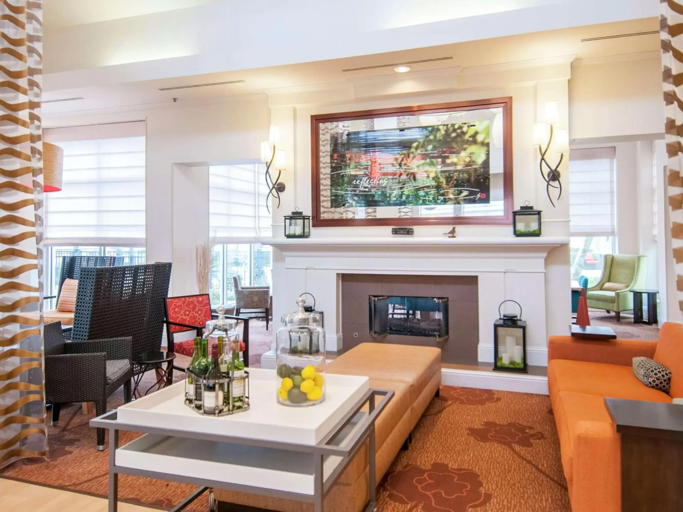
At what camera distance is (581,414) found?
2.20 metres

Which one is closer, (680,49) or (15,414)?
(680,49)

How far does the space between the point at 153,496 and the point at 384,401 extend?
126 centimetres

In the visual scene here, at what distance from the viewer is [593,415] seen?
86.1 inches

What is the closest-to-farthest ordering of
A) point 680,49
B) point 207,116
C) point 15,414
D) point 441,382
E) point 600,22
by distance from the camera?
point 680,49
point 15,414
point 600,22
point 441,382
point 207,116

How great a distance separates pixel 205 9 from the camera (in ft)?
15.5

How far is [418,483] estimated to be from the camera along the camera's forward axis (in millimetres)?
2425

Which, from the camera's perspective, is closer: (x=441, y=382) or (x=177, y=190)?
(x=441, y=382)

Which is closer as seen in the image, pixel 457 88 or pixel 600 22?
pixel 600 22

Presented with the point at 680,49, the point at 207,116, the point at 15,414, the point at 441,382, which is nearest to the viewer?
the point at 680,49

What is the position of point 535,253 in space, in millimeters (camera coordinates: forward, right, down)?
(4095, 1658, -21)

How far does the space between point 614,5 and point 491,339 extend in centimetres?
273

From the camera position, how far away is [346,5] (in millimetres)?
4258

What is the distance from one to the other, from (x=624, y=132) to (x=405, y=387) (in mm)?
3046

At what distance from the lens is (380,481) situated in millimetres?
2466

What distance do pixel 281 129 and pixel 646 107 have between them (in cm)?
328

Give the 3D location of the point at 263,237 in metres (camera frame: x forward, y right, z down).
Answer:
(4.96, -0.80, -0.19)

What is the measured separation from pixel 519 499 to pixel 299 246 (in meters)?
3.10

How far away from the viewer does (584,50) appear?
12.7 feet

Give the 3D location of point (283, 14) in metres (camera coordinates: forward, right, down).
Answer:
(4.49, -0.54, -2.24)

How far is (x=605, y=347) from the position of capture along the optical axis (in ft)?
10.4

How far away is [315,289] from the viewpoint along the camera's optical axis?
482cm

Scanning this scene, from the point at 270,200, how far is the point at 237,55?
438cm
